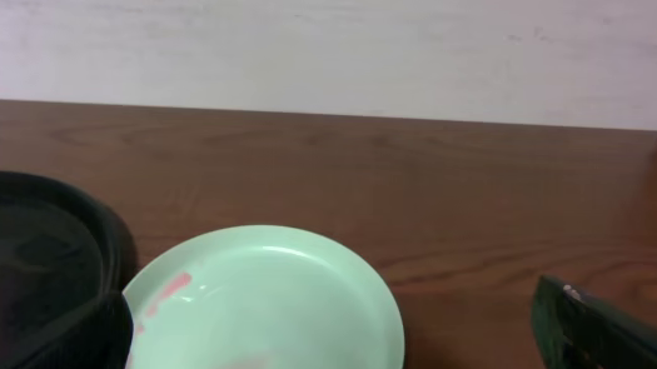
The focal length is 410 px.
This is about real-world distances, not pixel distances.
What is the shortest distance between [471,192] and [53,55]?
1.937ft

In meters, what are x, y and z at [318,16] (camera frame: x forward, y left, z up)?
(0.543, 0.014, 0.229)

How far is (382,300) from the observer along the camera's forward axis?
292 mm

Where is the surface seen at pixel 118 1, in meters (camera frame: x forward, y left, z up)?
(0.521, 0.280, 0.243)

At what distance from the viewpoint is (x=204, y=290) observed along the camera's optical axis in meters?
0.301

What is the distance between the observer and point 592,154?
1.859ft

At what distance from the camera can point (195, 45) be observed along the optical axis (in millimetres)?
557

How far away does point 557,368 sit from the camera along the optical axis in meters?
0.088

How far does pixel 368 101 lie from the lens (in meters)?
0.612

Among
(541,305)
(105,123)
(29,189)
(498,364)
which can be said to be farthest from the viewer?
(105,123)

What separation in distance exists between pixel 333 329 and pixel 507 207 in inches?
10.20

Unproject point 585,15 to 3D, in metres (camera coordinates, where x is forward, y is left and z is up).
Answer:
(0.554, -0.354, 0.233)

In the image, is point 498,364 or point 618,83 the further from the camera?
point 618,83

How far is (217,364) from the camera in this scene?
0.257m

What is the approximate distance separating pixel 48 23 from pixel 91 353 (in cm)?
61.5

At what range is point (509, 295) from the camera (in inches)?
13.14

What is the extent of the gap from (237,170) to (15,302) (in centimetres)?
23.7

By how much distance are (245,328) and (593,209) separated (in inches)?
15.51

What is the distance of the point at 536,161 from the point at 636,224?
0.449ft

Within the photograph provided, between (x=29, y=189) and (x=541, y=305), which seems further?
(x=29, y=189)

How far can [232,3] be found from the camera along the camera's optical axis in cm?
52.9

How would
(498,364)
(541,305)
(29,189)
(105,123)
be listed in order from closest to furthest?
(541,305) < (498,364) < (29,189) < (105,123)
